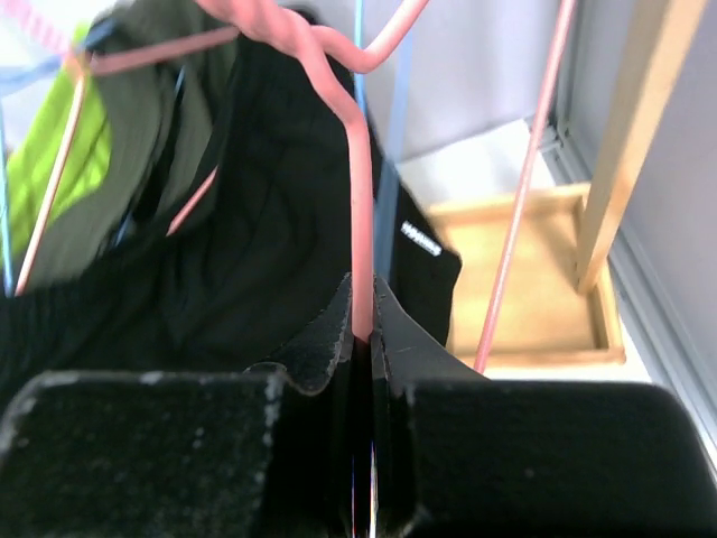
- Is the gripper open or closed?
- Closed on a pink piece
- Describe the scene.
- A dark gripper at the bottom of the view is holding a twisted pink plastic piece, which looks like part of a hanger. Behind it, black, grey-green and bright lime fabrics hang near other pink and blue hanger pieces. On the right, a shallow light wooden tray and an upright wooden post stand beside pale walls.
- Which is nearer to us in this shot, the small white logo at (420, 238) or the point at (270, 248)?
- the point at (270, 248)
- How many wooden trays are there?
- There is one wooden tray.
